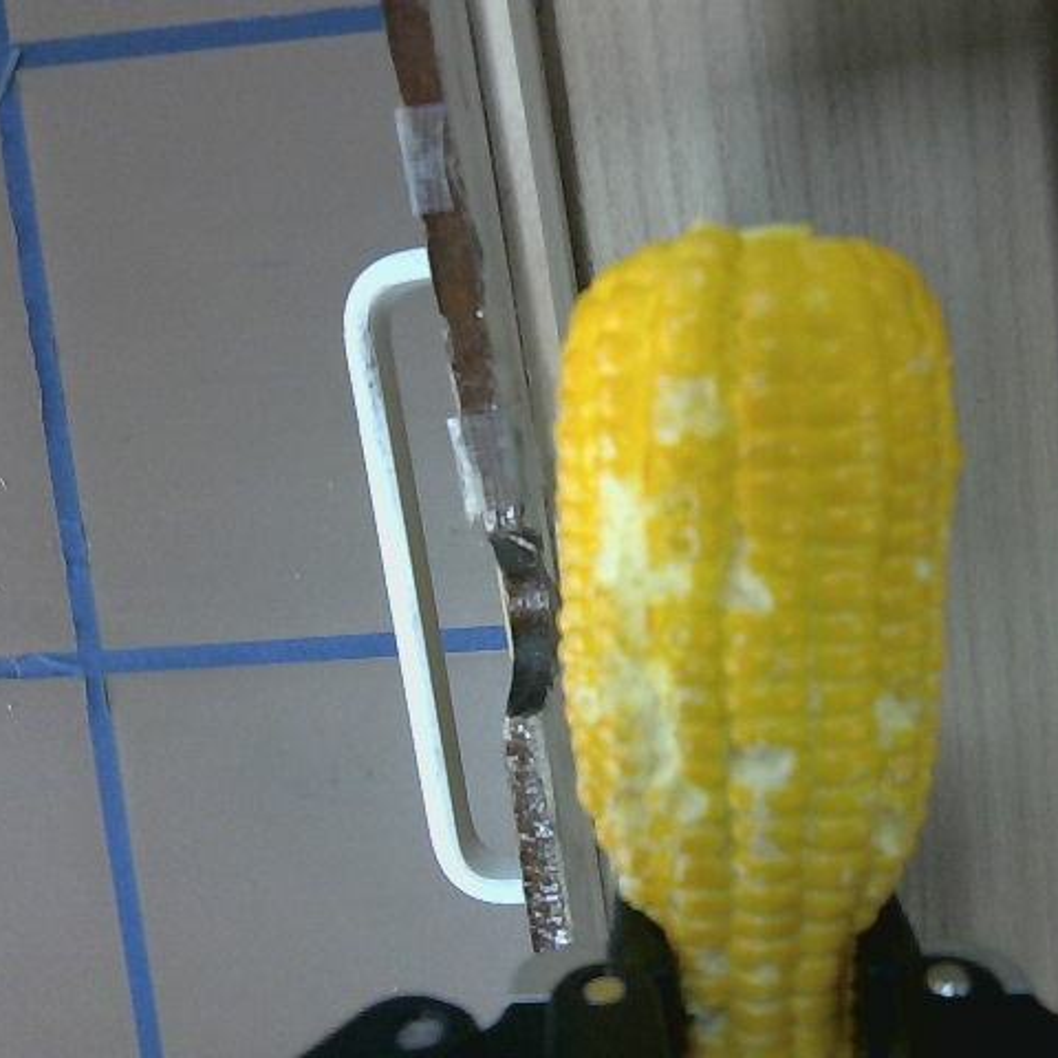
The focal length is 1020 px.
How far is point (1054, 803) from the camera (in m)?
0.22
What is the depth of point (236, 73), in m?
0.37
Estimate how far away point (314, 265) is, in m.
0.38
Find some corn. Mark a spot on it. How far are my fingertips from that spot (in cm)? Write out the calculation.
Where the fingertips would meet: pixel (744, 898), depth ≈ 16.0 cm
Corn: pixel (759, 446), depth ≈ 10.4 cm
Ahead = object depth - fingertip depth = 10.4 - 16.0 = -5.6 cm
Right of the fingertips ≈ -0.3 cm
Down from the fingertips ≈ -6.7 cm
Total distance = √(ahead² + right² + down²) = √((-5.6)² + (-0.3)² + (-6.7)²) = 8.7 cm
